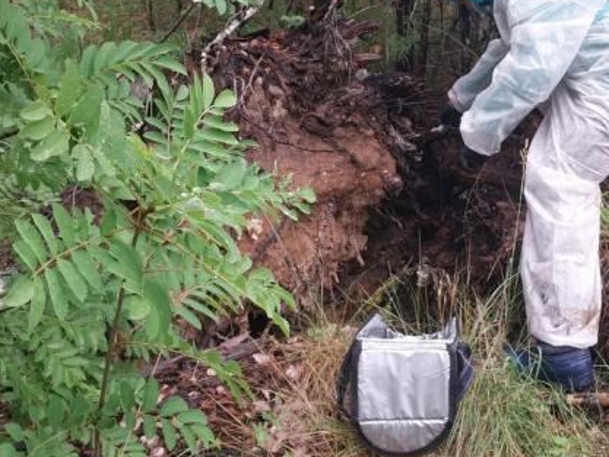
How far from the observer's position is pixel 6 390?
6.87 feet

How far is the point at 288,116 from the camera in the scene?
12.7 ft

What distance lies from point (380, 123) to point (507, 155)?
2.06ft

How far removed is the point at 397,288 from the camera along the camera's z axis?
385cm

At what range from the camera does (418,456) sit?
2913mm

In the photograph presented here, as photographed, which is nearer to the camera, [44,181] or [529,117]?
[44,181]

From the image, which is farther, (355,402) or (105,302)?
(355,402)

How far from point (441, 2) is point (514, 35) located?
1369mm

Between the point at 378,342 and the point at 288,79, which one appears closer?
the point at 378,342

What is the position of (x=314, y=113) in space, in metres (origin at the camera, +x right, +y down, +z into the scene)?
(0.05, -0.54, 3.90)

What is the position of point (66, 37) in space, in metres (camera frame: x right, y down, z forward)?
(-0.60, -0.49, 2.19)

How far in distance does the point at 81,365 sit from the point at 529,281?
2.00 m

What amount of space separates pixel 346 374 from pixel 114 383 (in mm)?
1148

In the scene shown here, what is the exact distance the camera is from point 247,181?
1594 mm

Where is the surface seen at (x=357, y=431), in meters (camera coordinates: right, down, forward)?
(0.19, 0.70, 2.93)

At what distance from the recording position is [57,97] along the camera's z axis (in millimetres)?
1334

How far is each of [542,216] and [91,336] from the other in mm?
2020

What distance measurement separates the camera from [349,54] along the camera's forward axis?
405 cm

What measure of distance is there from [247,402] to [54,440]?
124cm

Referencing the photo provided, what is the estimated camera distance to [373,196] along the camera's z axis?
3.88 metres

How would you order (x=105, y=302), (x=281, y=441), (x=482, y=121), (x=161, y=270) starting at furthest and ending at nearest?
(x=482, y=121), (x=281, y=441), (x=105, y=302), (x=161, y=270)

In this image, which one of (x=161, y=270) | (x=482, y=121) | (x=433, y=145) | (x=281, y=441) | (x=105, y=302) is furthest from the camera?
(x=433, y=145)

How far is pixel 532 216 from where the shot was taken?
3.33 m
